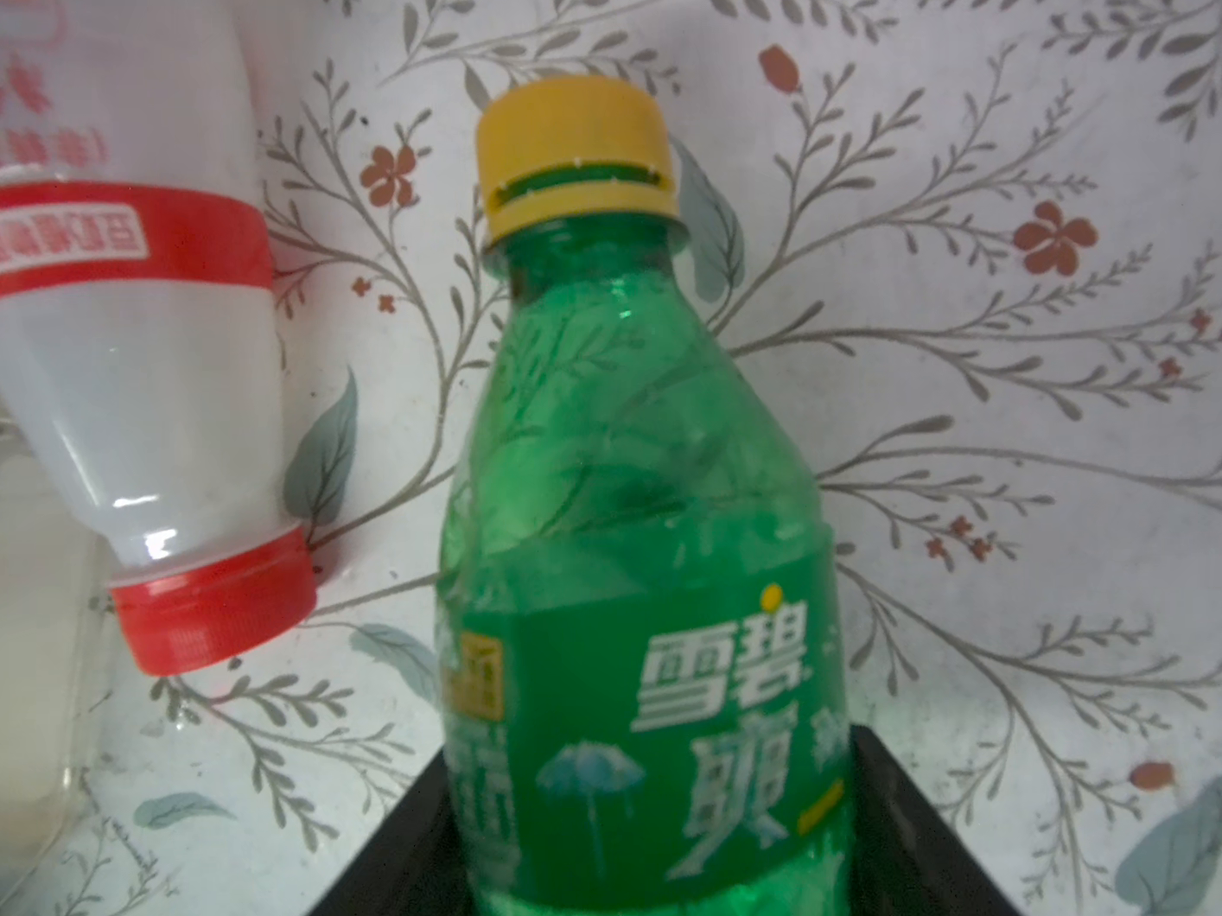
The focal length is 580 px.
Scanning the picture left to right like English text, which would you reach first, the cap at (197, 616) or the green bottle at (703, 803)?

the cap

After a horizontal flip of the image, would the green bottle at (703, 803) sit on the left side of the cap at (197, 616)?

yes

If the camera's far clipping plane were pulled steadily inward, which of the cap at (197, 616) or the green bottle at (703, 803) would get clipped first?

the cap

